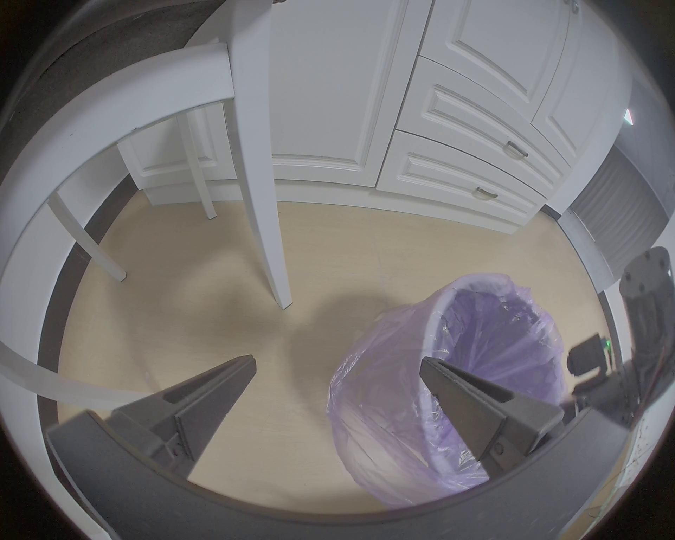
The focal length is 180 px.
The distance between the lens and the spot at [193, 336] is 30.1 centimeters.
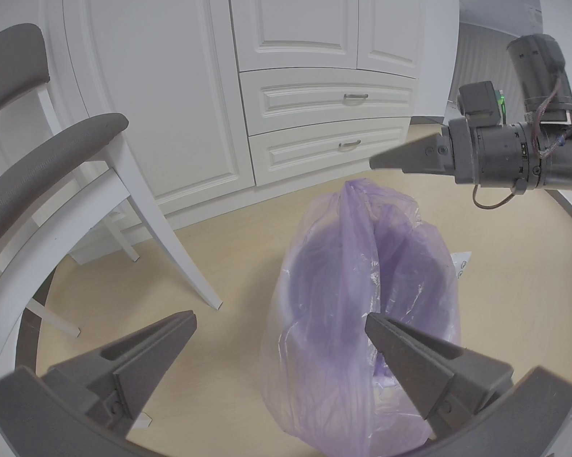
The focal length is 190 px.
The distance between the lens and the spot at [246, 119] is 47.5 centimeters.
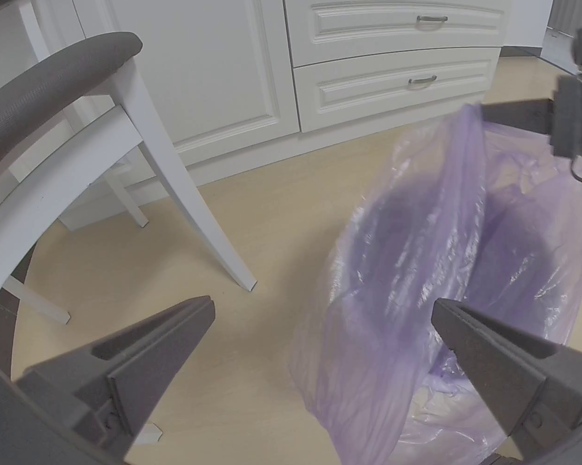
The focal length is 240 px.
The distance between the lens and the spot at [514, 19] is 77.9 centimeters.
